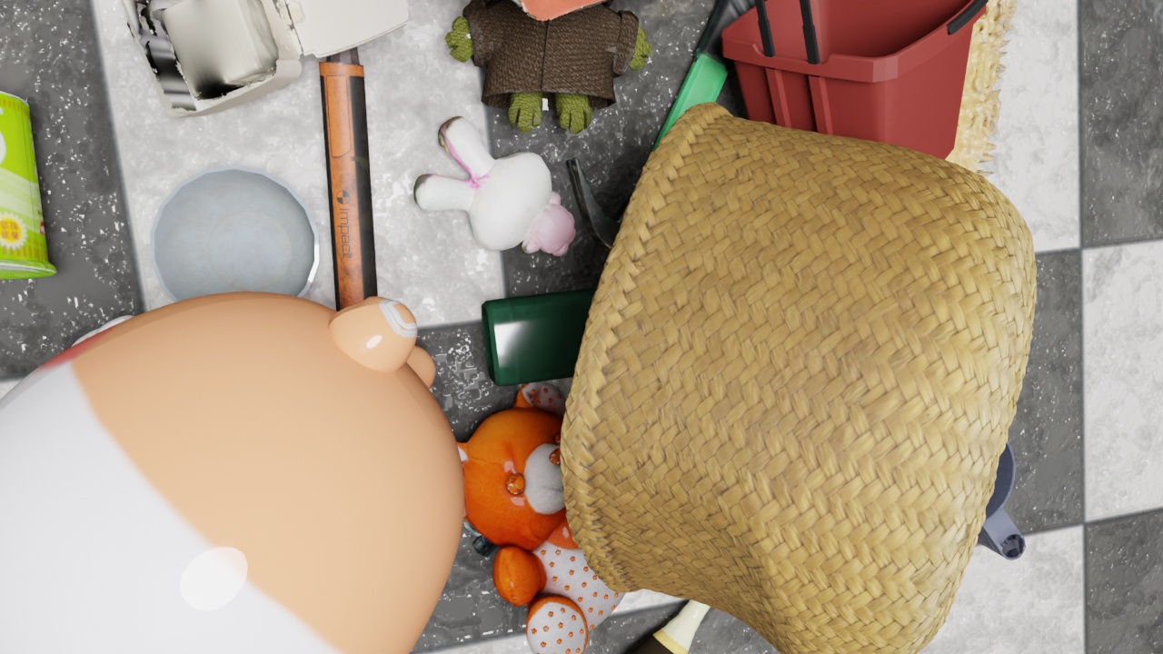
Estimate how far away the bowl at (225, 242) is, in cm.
56.0
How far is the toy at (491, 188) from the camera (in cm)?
59.6
